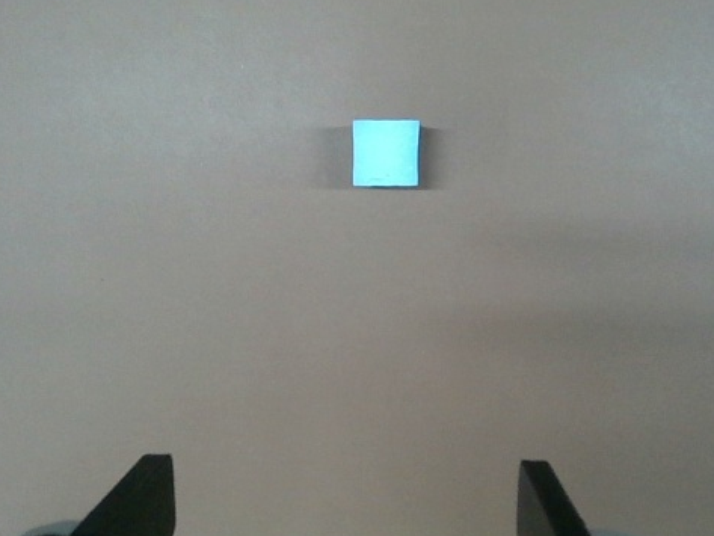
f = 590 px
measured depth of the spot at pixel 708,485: 62cm
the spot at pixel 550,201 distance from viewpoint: 59cm
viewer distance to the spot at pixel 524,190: 59cm
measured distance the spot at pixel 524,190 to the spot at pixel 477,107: 10cm
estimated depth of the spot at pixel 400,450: 64cm
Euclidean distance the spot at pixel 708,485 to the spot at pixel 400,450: 34cm
